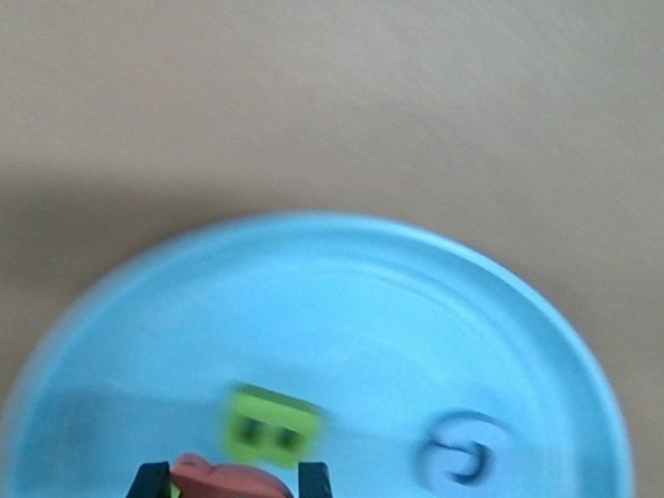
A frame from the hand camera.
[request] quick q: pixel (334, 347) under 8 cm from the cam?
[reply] No.
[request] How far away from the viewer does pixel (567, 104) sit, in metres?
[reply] The camera is 0.200 m from pixel (567, 104).
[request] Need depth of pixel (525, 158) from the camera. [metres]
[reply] About 0.202 m from the camera.
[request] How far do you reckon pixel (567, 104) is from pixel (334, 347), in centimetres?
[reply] ~10.5 cm
